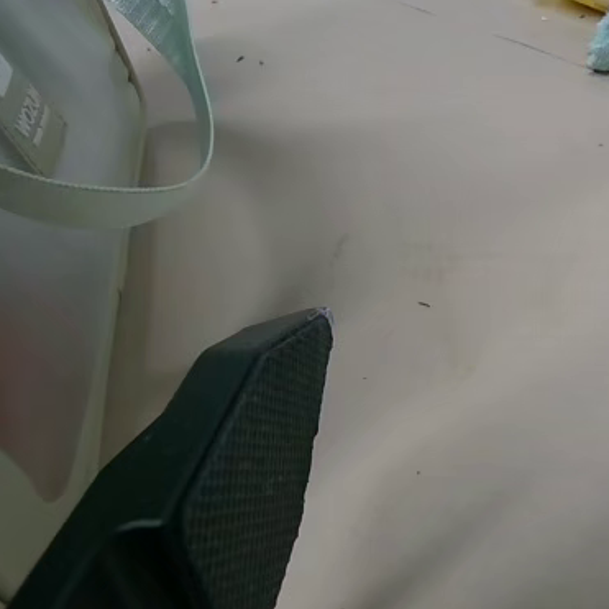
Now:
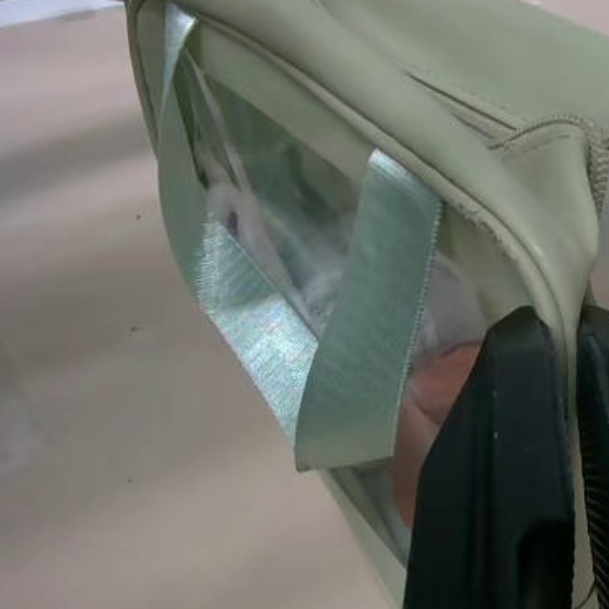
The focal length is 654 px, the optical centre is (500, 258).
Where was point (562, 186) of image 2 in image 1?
out of view
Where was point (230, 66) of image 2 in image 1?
out of view
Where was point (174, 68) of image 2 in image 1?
out of view
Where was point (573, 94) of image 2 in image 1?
out of view
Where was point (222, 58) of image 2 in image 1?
out of view
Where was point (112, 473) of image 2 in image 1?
out of view
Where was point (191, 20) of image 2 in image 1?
out of view
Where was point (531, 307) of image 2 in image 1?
out of view
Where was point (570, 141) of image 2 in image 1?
out of view
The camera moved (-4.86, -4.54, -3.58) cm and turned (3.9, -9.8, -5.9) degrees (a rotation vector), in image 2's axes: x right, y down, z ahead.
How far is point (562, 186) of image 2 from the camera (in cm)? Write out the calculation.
Same point in image 1: out of view, so can't triangulate
Depth ~ 10.8 cm
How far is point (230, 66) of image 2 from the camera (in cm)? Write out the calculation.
Same point in image 1: out of view, so can't triangulate
Depth ~ 16.5 cm
